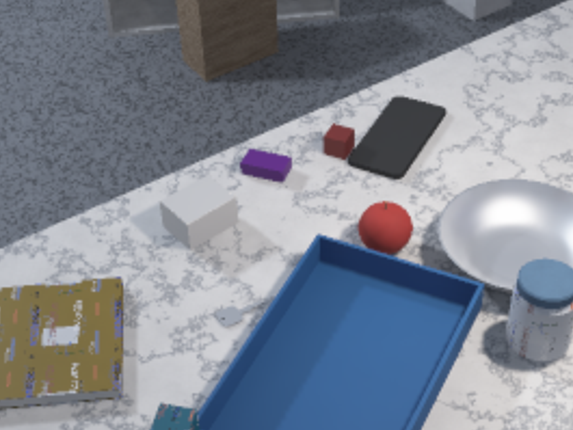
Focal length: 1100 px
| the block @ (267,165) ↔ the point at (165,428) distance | 0.5 m |
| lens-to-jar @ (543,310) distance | 1.1 m |
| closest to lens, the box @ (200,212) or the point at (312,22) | The box @ (200,212) |
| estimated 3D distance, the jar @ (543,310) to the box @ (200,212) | 0.4 m |
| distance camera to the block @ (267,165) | 1.4 m |
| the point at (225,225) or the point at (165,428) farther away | The point at (225,225) |
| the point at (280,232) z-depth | 1.3 m |
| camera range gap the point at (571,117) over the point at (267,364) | 0.3 m |
